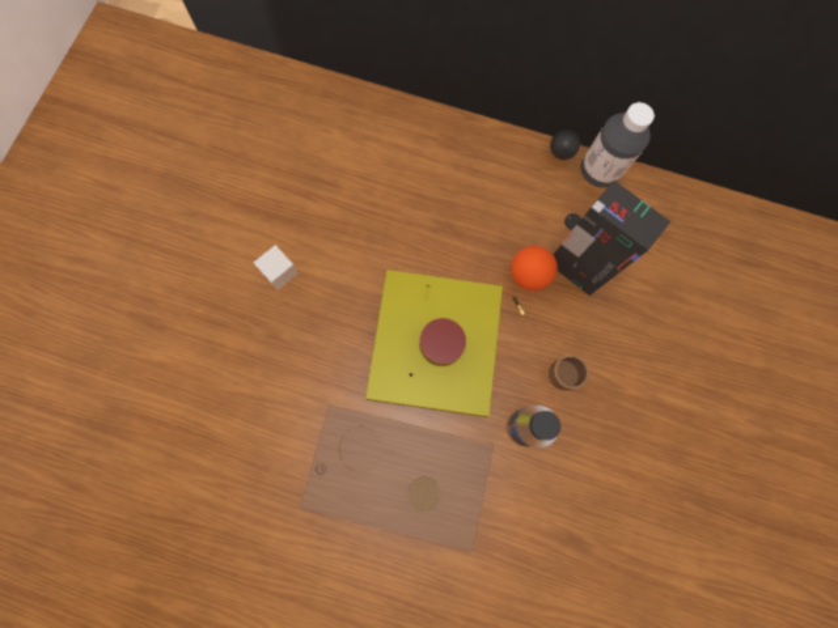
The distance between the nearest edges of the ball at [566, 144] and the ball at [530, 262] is 142 mm.
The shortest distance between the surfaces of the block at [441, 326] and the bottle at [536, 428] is 25 mm.
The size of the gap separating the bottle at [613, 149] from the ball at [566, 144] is 12 mm.
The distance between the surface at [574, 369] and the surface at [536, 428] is 144 mm.
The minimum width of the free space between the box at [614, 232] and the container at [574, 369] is 90 mm.
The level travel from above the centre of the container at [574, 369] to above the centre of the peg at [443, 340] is 158 mm.
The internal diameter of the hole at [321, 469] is 13 mm.
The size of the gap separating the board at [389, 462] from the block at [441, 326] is 16 mm.
